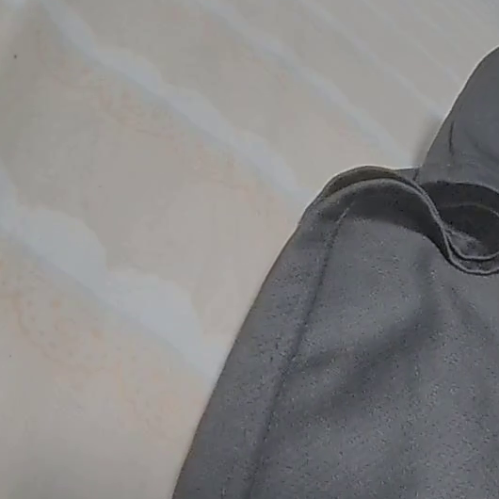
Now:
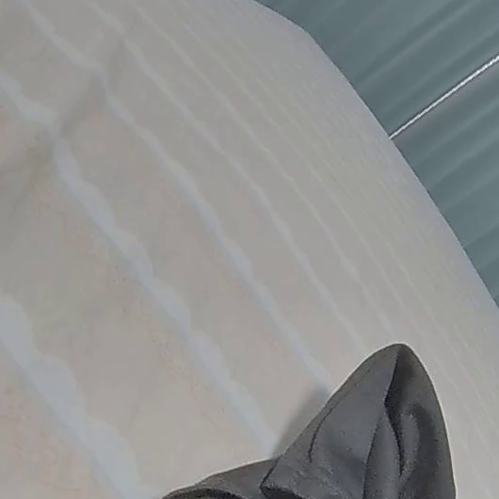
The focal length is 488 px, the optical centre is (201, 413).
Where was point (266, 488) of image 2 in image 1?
[419, 183]
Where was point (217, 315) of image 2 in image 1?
[320, 55]
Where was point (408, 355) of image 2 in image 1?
out of view
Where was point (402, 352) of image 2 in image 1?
out of view
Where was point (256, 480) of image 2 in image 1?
[406, 178]
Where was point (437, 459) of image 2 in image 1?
out of view
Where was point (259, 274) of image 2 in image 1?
[345, 24]
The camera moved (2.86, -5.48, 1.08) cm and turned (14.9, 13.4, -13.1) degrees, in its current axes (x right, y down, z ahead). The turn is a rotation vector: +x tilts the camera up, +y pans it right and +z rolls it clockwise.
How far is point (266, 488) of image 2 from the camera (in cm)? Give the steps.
Match in image 1: (419, 183)
Lens distortion: too large to triangulate
Depth by eye ≈ 19.2 cm
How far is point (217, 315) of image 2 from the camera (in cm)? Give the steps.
Match in image 1: (320, 55)
Lens distortion: too large to triangulate
Depth by eye ≈ 23.7 cm
